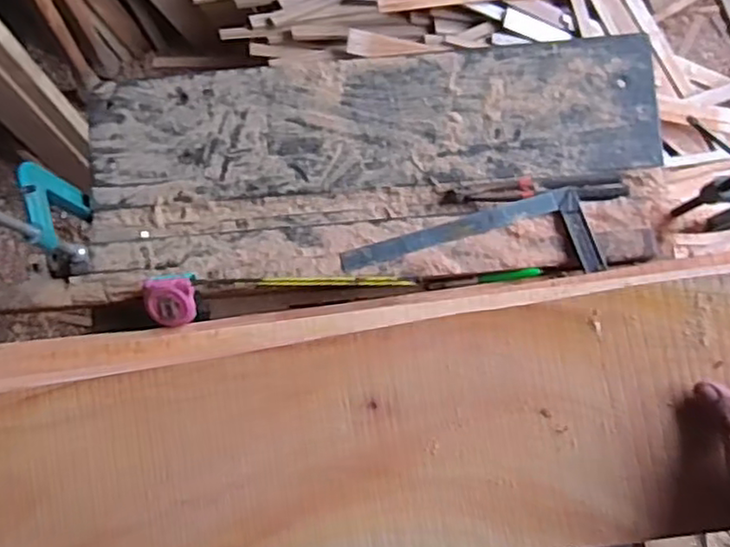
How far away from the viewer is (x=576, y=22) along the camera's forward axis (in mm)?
1462

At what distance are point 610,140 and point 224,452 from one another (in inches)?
25.59

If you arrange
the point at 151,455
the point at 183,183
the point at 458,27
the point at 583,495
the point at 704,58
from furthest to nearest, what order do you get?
1. the point at 704,58
2. the point at 458,27
3. the point at 183,183
4. the point at 151,455
5. the point at 583,495

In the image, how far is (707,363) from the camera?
479mm

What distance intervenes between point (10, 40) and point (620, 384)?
1.24m

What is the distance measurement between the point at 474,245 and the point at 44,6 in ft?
3.45

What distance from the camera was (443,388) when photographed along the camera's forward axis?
1.687 feet

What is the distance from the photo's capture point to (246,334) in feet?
2.30

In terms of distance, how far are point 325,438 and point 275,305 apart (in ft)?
1.21

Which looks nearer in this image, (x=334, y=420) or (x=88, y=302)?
(x=334, y=420)

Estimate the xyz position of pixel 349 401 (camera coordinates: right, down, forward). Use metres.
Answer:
(-0.013, 0.103, 0.528)

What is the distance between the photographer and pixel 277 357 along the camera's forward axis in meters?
0.54

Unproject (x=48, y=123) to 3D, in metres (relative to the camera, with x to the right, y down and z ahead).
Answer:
(-0.645, -0.305, 1.361)

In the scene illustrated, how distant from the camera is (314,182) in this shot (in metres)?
0.91

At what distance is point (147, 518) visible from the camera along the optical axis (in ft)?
1.81

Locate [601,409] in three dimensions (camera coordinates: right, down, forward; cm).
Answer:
(17.9, 10.3, 49.3)

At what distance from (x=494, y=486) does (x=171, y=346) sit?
1.233ft

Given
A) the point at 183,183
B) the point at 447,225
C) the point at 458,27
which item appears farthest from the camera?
the point at 458,27

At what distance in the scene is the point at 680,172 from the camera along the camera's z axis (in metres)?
1.48

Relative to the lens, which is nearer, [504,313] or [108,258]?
[504,313]

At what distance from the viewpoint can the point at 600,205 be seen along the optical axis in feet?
2.70

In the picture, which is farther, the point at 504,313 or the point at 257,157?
the point at 257,157

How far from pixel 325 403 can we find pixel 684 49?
1533 mm
